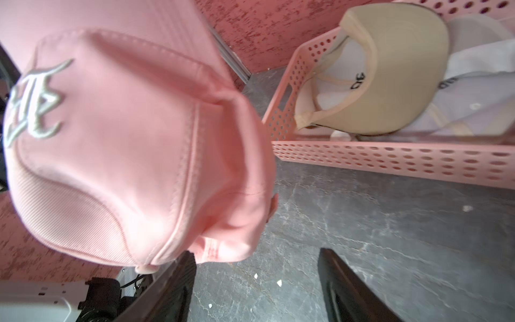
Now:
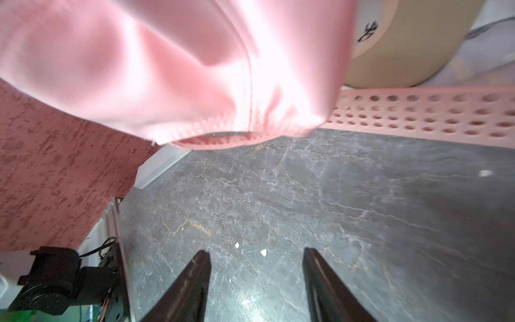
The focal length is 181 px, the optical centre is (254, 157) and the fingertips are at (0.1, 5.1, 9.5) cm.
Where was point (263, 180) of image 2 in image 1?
[276, 214]
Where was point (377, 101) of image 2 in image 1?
[375, 150]
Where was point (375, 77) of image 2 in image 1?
[364, 124]
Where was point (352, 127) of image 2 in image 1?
[352, 166]
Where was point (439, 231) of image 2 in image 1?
[431, 263]
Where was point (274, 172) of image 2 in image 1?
[286, 206]
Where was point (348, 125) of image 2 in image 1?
[346, 164]
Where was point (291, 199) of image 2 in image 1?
[301, 232]
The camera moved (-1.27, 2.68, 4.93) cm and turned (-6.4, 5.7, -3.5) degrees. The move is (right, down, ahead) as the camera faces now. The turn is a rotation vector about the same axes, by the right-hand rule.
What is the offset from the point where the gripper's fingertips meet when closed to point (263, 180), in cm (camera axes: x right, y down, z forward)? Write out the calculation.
Same point in image 1: (276, 214)
Lens distortion: small, but non-square pixels can throw off triangulation
Estimated depth ~ 30.5 cm
Right of the camera ~ 1.5 cm
Down from the camera ~ 3.7 cm
From the fingertips = (right, down, depth) - fingertips = (1.5, 3.7, 30.5) - (0.1, 5.1, 9.5) = (1.4, -1.4, 21.0) cm
Would closing now pinch that exact spot? no
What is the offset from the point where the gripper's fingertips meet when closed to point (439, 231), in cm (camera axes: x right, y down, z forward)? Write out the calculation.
Same point in image 1: (431, 263)
Lens distortion: small
Without the rotation = (431, 263) rotated by (6.4, -5.7, 3.5) degrees = (385, 239)
Shift in x = 385 - 439 = -54 px
Pixels from centre = 385 - 254 = 131 px
Depth = (focal length * move right - pixels from centre * move ahead) / shift = (181 * (-1.27) - 131 * 4.93) / (-54) = (-229.87 - 645.83) / (-54) = -875.7 / (-54) = 16.2 cm
Right of the camera ~ 16.7 cm
Down from the camera ~ 6.2 cm
From the fingertips = (right, down, depth) - fingertips = (16.7, 6.2, 16.2) - (0.1, 5.1, 9.5) = (16.6, 1.1, 6.7) cm
Would closing now pinch that exact spot? no
